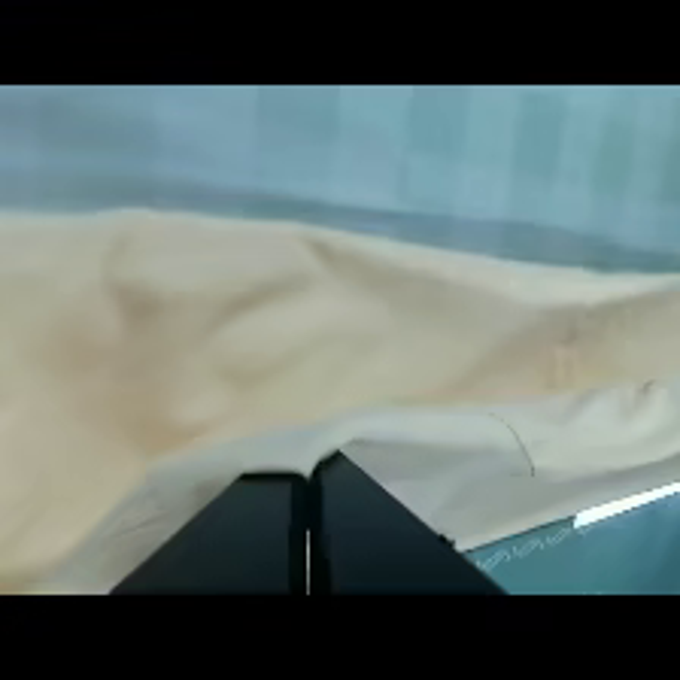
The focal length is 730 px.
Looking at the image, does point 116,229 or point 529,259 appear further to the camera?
point 529,259

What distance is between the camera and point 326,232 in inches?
11.95

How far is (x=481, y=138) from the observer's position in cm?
35.0

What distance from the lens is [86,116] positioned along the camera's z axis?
0.234 metres

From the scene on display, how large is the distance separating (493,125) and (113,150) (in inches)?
7.62

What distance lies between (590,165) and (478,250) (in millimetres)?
101

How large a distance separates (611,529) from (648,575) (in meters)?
0.082

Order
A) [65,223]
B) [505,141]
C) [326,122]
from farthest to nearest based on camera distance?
[505,141]
[326,122]
[65,223]

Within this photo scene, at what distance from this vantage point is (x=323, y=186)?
298 millimetres

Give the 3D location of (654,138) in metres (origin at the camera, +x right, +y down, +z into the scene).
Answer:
(0.205, -0.130, 0.444)

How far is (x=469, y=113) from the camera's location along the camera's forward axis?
341 mm

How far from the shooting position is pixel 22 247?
230 millimetres

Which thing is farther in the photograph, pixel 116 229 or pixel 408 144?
pixel 408 144

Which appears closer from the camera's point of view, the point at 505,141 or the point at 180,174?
the point at 180,174

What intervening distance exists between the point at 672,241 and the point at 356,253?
0.903 ft

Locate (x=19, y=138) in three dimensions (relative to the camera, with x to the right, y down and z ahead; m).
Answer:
(-0.090, -0.065, 0.222)

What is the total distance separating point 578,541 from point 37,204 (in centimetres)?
40.7

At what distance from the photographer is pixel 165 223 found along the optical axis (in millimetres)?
258

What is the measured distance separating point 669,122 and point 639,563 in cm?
31.7

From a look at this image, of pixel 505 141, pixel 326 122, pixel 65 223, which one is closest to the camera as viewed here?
pixel 65 223

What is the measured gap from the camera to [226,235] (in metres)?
0.274

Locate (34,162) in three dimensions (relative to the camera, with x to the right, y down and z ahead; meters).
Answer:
(-0.088, -0.059, 0.226)

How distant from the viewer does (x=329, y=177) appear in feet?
0.980
